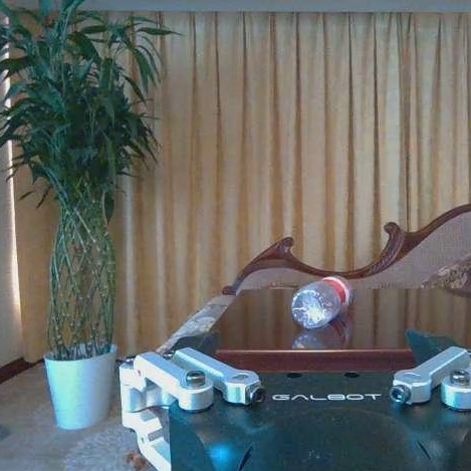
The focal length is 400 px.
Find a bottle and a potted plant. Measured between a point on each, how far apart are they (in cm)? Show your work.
Bottle: at (317, 301), depth ≈ 57.6 cm
Potted plant: at (76, 130), depth ≈ 180.7 cm
Offset across the image ≈ 120.7 cm
Depth offset = 180.7 - 57.6 = 123.1 cm
Total distance = √(offset across the image² + depth offset²) = √(120.7² + 123.1²) = 172.4 cm
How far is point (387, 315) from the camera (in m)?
0.654
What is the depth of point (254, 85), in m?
2.568
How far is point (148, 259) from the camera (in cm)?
259.8
